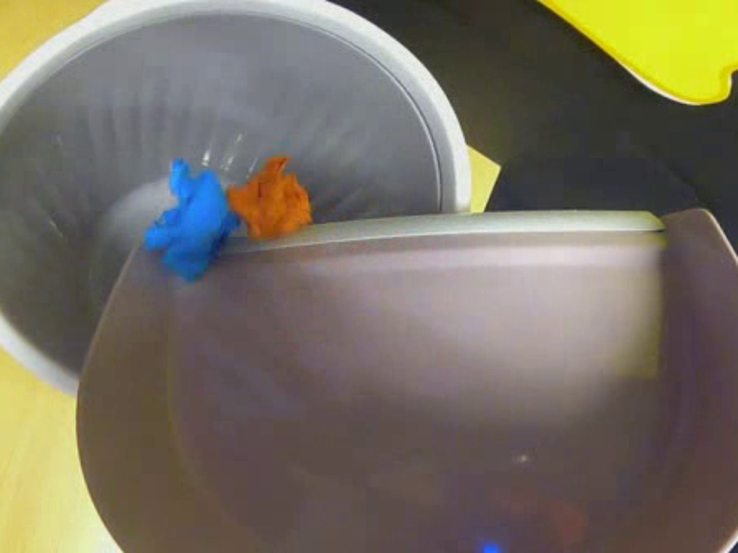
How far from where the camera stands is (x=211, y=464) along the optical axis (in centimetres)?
15.5

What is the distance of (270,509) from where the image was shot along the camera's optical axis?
0.147 meters

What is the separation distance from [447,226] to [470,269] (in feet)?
0.061

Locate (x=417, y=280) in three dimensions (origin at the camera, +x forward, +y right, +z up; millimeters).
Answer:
(171, 16, -1)

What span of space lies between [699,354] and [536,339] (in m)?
0.057

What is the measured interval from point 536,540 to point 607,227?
0.120m

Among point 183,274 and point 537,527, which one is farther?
point 183,274

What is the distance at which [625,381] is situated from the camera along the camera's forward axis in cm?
15.6

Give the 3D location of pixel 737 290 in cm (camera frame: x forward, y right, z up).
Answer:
(13.9, 11.5, 0.2)

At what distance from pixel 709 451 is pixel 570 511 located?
49 millimetres

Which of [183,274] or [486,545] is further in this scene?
[183,274]

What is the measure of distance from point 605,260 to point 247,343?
0.414 ft

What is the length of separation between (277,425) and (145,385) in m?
0.047

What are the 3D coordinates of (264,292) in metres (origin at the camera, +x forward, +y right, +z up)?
(0.181, -0.036, -0.005)

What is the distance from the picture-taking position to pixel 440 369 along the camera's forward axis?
16.6cm

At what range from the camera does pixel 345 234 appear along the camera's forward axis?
18.0 centimetres

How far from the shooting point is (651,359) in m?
0.157

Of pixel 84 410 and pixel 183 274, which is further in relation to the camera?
pixel 183 274

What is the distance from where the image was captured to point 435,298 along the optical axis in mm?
170

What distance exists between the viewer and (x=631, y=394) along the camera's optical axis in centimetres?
15.4

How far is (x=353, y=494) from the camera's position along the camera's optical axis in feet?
0.496
